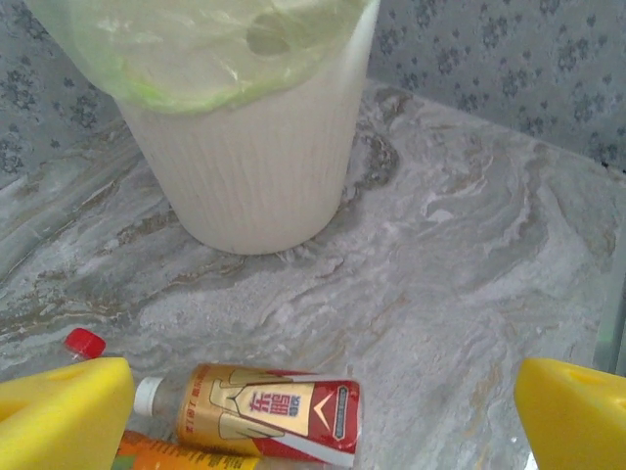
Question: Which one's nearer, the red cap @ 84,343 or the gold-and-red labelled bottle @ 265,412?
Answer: the gold-and-red labelled bottle

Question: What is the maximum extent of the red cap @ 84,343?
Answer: 3.4 centimeters

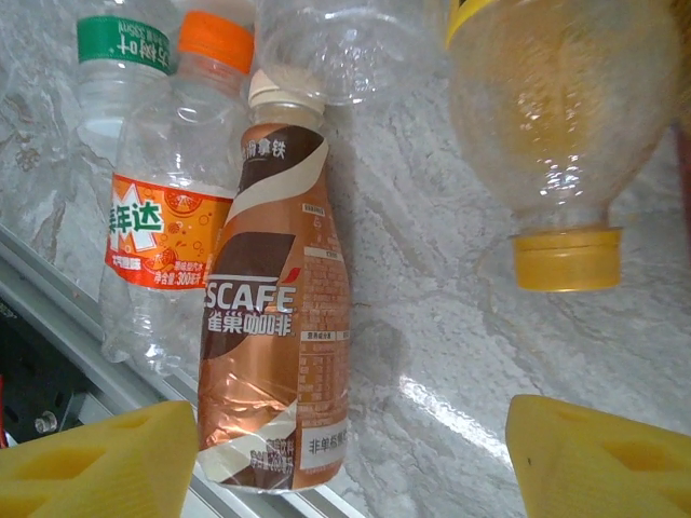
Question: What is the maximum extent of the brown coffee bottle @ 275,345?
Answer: 15.0 centimeters

